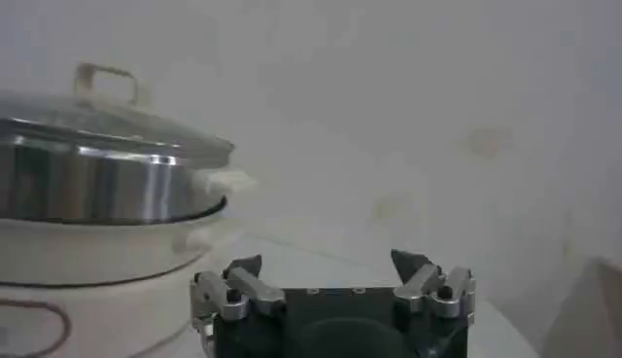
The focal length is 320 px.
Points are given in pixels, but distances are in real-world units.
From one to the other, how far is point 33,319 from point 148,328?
0.093 metres

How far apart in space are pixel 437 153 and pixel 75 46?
2.834 feet

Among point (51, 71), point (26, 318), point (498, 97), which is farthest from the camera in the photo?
point (51, 71)

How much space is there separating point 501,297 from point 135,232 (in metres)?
0.731

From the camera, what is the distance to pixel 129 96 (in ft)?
2.415

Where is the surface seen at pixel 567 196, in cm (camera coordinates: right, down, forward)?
(51.6, 2.5, 63.6)

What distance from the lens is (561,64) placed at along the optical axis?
59.8 cm

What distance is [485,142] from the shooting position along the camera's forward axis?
641mm

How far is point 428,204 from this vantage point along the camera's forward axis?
2.218ft

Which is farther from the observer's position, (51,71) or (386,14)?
(51,71)

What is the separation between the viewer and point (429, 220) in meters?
0.681

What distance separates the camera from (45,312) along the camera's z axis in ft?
0.834

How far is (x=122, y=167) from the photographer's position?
10.05 inches

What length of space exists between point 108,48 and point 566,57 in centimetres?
97.1

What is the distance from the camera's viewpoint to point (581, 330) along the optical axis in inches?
26.52

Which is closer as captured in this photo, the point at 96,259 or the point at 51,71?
the point at 96,259

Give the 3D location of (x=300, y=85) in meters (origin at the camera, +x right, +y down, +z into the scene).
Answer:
(-0.027, -0.211, 0.681)

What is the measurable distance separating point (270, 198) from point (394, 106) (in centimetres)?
33.4

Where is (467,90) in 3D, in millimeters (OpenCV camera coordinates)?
(309, -184, 629)

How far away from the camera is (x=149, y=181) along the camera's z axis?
0.272m

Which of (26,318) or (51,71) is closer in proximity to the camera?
(26,318)

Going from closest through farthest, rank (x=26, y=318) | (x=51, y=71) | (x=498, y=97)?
(x=26, y=318)
(x=498, y=97)
(x=51, y=71)

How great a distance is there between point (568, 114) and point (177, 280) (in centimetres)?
73.8
